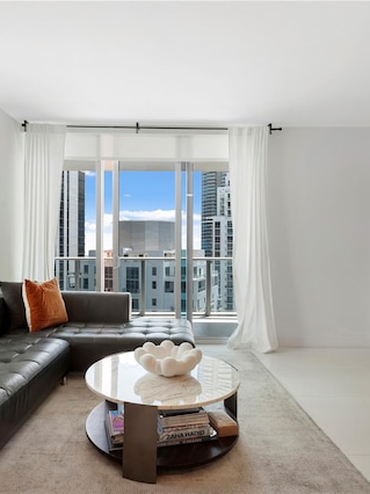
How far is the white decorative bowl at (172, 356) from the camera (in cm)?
223.8
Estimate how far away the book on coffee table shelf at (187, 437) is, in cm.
215.9
